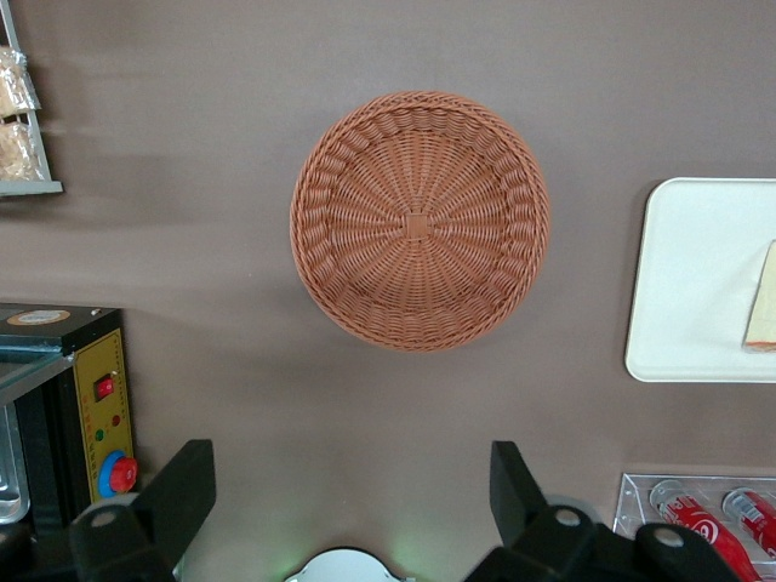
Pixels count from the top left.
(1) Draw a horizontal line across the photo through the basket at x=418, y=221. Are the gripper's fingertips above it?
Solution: no
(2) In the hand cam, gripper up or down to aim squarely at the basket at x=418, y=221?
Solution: up
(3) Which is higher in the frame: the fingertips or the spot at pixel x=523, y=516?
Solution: the fingertips
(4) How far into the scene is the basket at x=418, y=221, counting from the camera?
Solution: roughly 0.570 m
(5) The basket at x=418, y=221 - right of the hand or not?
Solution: yes
